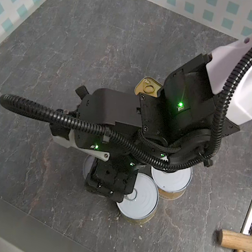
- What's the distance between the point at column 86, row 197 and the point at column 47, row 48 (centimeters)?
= 38.4
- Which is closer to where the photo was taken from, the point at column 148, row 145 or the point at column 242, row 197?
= point at column 148, row 145
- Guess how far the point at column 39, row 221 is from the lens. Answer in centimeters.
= 47.7
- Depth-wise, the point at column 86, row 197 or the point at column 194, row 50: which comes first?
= point at column 86, row 197
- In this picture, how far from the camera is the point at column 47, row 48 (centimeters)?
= 67.7
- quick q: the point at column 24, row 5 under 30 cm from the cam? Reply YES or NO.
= NO
